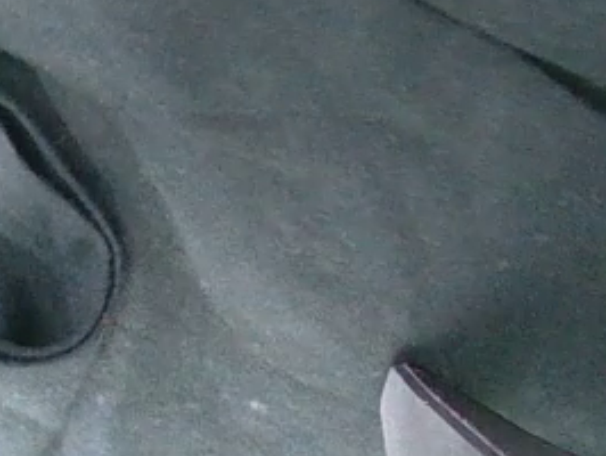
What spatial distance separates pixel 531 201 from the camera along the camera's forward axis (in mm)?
126

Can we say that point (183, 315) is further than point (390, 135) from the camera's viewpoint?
Yes

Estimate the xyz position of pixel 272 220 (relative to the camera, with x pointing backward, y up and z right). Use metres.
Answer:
(-0.142, 0.001, -0.005)

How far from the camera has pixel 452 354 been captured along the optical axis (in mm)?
145

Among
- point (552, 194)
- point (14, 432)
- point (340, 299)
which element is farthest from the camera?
point (14, 432)

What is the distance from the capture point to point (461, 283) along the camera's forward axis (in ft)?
0.452

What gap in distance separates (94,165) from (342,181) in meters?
0.045

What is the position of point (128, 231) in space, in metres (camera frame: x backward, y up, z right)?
(-0.157, -0.001, -0.031)

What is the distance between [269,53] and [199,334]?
0.186ft

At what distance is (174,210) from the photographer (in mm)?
150

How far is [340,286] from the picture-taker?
0.471ft

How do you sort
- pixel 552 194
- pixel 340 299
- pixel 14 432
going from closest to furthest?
1. pixel 552 194
2. pixel 340 299
3. pixel 14 432

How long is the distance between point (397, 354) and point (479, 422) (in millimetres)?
35

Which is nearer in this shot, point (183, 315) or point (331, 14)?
point (331, 14)

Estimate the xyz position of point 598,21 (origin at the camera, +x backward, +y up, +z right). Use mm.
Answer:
(-111, 24, 34)

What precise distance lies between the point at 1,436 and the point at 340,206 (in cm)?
11.1

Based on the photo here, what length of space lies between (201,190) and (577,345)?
0.201 ft

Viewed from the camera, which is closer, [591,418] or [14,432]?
[591,418]

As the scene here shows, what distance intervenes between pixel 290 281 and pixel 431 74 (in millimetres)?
41

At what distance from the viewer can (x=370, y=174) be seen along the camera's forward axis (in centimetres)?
13.4

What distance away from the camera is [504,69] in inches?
4.67

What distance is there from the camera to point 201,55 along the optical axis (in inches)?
5.24

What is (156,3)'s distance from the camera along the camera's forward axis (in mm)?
130
